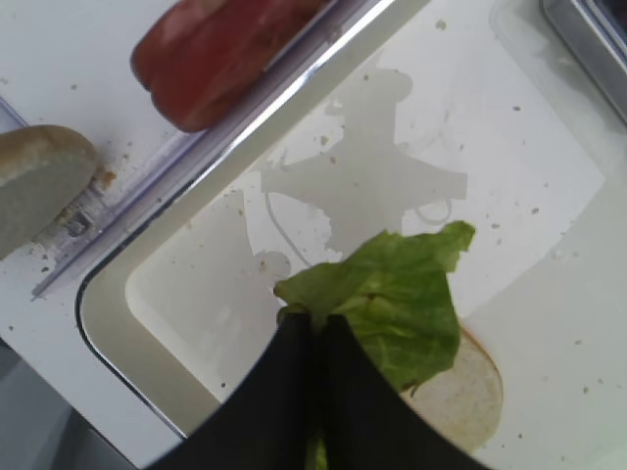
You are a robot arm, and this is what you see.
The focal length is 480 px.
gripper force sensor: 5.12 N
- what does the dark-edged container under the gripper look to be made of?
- It looks like smooth, shiny metal.
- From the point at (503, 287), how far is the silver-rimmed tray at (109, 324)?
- approx. 18.1 centimetres
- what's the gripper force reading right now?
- 5.12 N
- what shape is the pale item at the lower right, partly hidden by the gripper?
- round, like a disc
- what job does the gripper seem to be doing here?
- assembling a sandwich or burger
